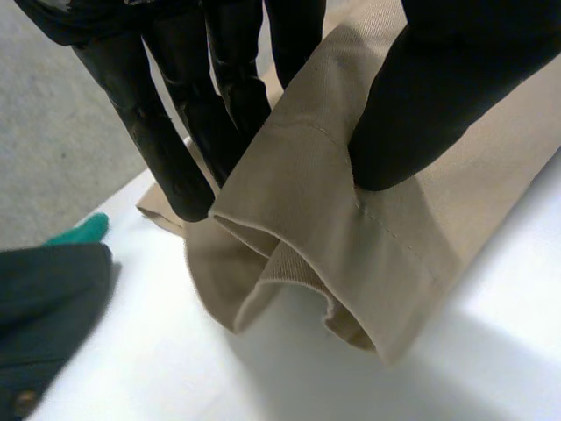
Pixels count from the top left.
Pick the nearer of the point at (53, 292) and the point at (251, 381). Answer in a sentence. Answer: Between the point at (53, 292) and the point at (251, 381), the lens is nearest to the point at (251, 381).
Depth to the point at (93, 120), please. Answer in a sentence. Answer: The distance between the camera and the point at (93, 120) comes out to 585 mm.
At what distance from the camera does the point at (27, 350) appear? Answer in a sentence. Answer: The distance between the lens and the point at (27, 350) is 244 mm.
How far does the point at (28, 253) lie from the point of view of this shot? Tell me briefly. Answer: The depth of the point at (28, 253) is 259 mm.
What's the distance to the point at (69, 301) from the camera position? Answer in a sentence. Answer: The distance from the camera to the point at (69, 301) is 274 mm.
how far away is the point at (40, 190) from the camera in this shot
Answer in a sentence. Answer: From where the picture was taken, the point at (40, 190) is about 567 mm away.
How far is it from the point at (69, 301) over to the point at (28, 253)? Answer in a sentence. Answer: Measured point to point, the point at (69, 301) and the point at (28, 253) are 48 mm apart.
